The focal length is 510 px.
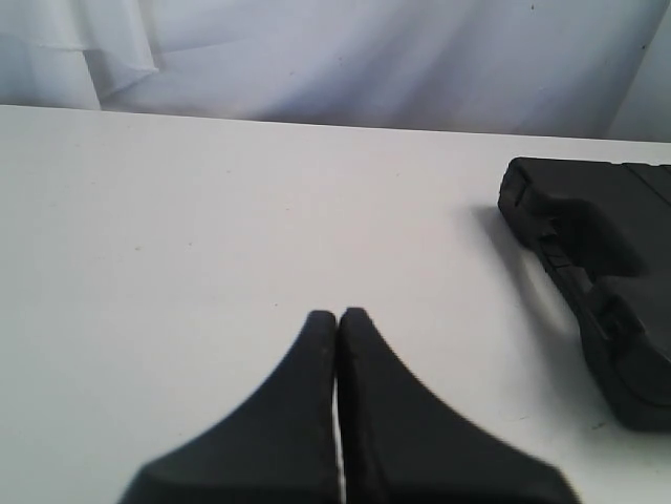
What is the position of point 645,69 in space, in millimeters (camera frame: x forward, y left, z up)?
(809, -484, 246)

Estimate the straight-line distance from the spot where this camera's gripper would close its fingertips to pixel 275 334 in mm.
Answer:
253

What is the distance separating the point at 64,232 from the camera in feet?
1.49

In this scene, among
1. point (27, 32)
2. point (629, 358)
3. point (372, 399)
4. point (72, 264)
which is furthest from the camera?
point (27, 32)

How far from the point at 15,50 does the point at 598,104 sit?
887 millimetres

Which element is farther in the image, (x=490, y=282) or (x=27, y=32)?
(x=27, y=32)

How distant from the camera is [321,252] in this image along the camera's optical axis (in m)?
0.45

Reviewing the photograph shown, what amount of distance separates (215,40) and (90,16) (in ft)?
0.56

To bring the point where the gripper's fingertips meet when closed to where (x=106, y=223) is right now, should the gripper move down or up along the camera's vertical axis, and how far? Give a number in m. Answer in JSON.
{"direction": "up", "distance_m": 0.037}

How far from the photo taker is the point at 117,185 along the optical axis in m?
0.53

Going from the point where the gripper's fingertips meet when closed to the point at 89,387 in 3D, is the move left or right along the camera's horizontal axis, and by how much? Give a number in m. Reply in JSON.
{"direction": "left", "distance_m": 0.151}

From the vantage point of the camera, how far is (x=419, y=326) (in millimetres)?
380

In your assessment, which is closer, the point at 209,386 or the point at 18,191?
the point at 209,386

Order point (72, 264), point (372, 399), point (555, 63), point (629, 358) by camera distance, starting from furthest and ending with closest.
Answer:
point (555, 63), point (72, 264), point (629, 358), point (372, 399)

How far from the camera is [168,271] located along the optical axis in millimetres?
417

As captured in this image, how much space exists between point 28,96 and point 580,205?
0.75 m

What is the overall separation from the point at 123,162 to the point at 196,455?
0.56 metres

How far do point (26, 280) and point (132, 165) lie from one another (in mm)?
199

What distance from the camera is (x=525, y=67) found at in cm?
80.8

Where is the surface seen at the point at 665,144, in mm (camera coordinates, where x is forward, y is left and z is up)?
(704, -448, 114)

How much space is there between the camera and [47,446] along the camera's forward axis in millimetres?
286

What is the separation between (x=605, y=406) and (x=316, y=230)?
26.3 cm

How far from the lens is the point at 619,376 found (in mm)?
311

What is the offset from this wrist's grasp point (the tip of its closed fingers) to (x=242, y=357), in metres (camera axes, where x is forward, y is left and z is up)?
(0.226, 0.062, -0.054)

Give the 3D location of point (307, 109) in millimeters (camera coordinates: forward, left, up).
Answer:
(820, 41, 189)

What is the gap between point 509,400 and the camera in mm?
329
